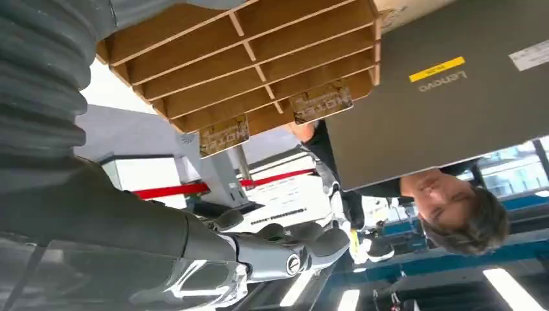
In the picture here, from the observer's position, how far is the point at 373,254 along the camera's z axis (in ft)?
7.976

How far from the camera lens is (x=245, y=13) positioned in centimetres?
21.4

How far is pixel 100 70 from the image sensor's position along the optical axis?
36.9 cm

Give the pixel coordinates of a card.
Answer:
(322, 101)
